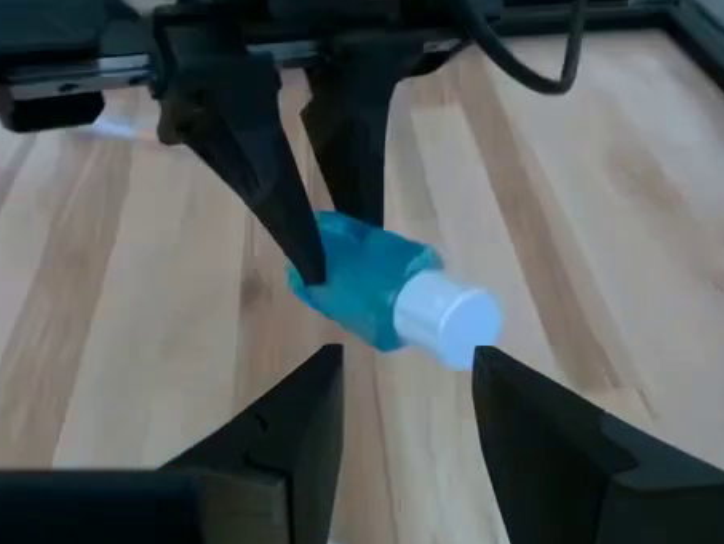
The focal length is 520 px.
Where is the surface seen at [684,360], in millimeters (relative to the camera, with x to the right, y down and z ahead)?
(176, 48, 281)

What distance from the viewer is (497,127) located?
1.373ft

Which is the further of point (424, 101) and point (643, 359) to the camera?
point (424, 101)

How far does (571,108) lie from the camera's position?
43.4 centimetres

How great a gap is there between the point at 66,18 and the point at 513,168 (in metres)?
0.318

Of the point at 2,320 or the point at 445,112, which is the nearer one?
the point at 2,320

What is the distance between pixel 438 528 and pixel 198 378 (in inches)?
5.69

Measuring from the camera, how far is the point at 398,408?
0.267 meters

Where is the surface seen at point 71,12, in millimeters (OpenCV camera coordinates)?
(-73, -65, 130)

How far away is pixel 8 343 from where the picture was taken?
0.976 feet

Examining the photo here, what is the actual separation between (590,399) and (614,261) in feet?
0.333

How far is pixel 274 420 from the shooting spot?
0.232 feet

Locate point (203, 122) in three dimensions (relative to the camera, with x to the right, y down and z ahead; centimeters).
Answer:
(-5.2, -4.9, 17.1)

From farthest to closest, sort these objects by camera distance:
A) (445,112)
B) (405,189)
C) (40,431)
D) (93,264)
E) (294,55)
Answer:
(445,112) → (405,189) → (93,264) → (40,431) → (294,55)

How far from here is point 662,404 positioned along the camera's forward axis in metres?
0.266

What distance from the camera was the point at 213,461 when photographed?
0.194 feet

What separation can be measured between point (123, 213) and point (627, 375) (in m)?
0.337

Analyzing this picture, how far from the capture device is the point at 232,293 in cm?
31.7

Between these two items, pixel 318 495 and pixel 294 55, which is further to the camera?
pixel 294 55

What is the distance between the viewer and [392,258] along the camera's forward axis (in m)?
0.158

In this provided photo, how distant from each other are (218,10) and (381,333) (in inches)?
4.27

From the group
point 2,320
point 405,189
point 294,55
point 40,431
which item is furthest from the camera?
point 405,189

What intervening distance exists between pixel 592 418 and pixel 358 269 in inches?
3.93
